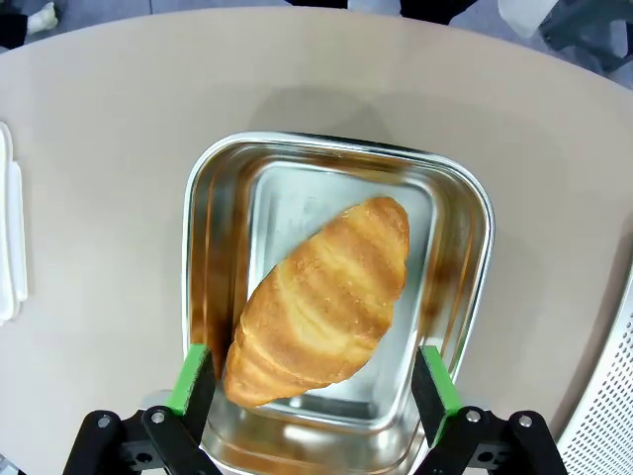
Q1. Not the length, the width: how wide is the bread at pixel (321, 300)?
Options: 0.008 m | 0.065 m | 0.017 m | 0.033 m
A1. 0.065 m

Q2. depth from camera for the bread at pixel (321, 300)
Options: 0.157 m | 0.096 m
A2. 0.157 m

